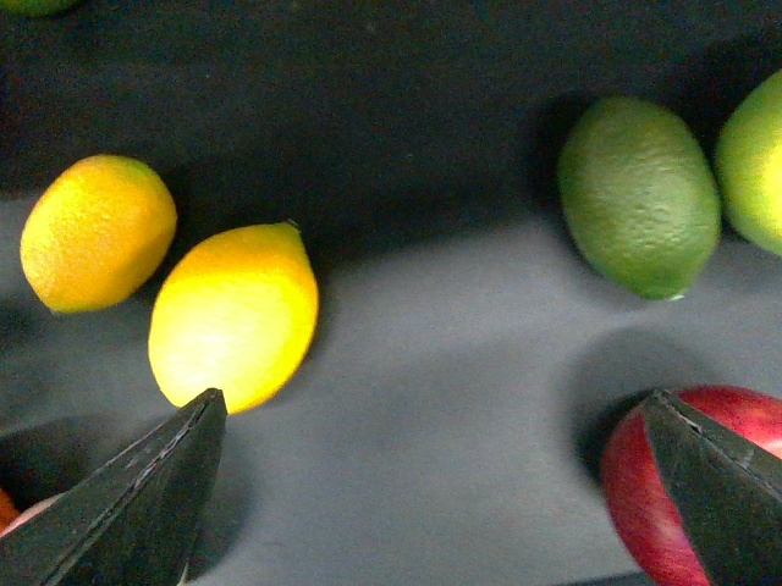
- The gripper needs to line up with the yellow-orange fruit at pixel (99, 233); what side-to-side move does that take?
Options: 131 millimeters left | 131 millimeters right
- 131 millimeters left
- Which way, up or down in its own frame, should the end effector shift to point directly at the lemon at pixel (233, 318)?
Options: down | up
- down
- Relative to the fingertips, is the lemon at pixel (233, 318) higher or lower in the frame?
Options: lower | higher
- higher
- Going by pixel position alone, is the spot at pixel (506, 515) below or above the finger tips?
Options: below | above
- below
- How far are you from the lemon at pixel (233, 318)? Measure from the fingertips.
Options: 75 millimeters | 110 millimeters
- 110 millimeters
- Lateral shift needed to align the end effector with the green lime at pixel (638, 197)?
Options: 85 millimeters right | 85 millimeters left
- 85 millimeters right
